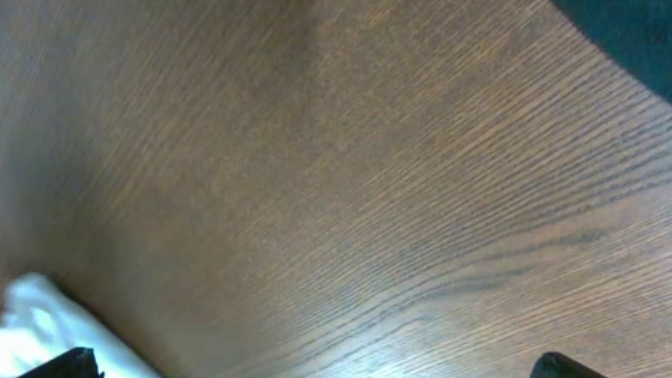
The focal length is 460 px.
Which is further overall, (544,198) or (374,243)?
(374,243)

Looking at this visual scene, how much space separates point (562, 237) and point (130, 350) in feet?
1.163

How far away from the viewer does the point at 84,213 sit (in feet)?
1.106

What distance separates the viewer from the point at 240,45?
0.236 m

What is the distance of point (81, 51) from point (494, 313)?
0.940 ft

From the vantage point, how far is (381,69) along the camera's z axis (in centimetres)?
21.5

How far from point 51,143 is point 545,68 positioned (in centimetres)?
31.8

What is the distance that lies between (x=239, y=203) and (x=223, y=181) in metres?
0.017

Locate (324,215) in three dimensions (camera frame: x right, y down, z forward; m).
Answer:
(-0.007, 0.015, 0.257)

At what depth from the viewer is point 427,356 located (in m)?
0.270

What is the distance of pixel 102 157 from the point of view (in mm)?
306

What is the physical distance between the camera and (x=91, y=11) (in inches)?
10.37

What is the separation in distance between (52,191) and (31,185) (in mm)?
24

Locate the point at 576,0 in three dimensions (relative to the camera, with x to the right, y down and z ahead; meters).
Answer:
(0.089, -0.070, 0.176)

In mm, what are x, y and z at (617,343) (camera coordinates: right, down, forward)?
(136, 75, 224)

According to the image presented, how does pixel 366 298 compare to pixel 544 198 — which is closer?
pixel 544 198

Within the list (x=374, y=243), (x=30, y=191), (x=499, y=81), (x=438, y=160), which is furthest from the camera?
(x=30, y=191)

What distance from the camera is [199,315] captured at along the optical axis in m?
0.332

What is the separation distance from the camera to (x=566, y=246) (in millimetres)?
215

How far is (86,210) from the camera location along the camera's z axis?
335mm

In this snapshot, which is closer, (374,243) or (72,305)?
(374,243)

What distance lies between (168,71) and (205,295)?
15.6cm

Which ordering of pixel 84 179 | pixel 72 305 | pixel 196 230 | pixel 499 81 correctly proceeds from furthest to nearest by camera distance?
pixel 72 305 → pixel 84 179 → pixel 196 230 → pixel 499 81
